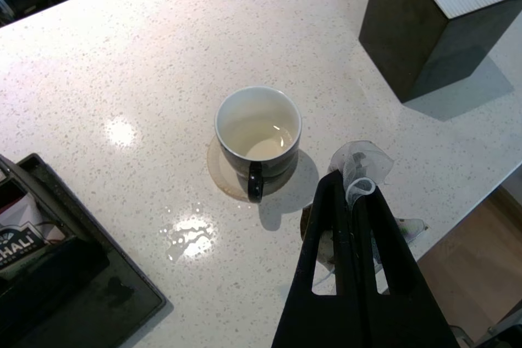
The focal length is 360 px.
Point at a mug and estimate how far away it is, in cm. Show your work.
Location: (258, 117)
Opposite edges: (238, 91), (283, 172)
Apparent span = √((283 − 238)² + (172 − 91)²) = 93 px
Real span ≈ 10.0 cm
Distance from the camera = focal length × real span / apparent span = 360 × 10.0 / 93 = 38.7 cm
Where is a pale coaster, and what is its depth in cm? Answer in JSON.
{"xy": [231, 183], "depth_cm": 44.5}
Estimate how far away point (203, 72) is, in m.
0.497
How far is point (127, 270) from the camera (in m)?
0.394
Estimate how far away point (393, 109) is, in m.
0.505
